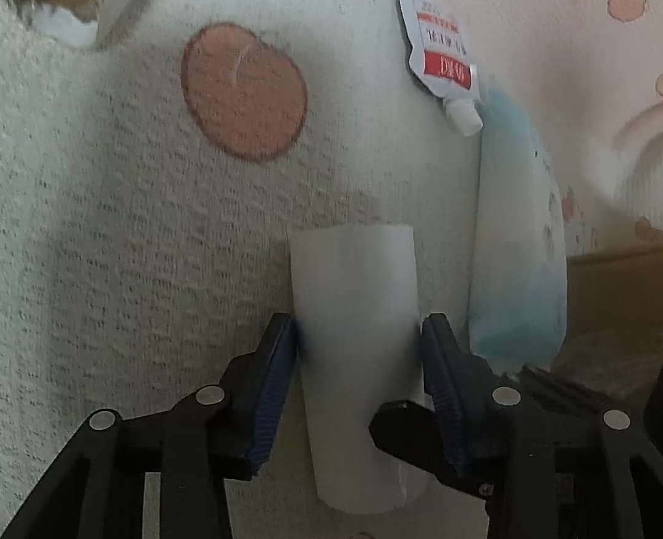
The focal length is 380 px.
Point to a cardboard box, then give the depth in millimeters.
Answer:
(652, 273), 217 millimeters

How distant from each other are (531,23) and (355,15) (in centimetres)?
25.2

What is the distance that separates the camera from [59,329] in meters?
0.08

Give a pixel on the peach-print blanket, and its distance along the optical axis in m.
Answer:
(65, 249), 0.086 m

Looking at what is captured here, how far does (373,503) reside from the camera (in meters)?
0.11

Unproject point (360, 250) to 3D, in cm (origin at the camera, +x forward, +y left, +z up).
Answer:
(10.8, -0.8, 0.5)

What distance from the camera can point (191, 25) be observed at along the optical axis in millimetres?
108

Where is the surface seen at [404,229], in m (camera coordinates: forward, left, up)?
(0.116, -0.023, 0.012)

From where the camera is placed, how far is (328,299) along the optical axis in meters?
0.11

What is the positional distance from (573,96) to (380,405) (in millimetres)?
476

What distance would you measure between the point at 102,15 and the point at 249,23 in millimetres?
67

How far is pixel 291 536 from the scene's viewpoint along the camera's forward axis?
124 millimetres

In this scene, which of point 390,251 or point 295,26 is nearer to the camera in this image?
point 390,251

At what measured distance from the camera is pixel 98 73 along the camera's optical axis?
89mm

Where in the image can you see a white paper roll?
(355,347)

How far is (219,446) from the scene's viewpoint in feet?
0.23

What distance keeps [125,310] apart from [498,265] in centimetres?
18.0

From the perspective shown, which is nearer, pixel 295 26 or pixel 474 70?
pixel 295 26

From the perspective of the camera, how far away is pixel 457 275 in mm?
201

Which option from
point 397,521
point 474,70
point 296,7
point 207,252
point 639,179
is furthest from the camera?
point 639,179
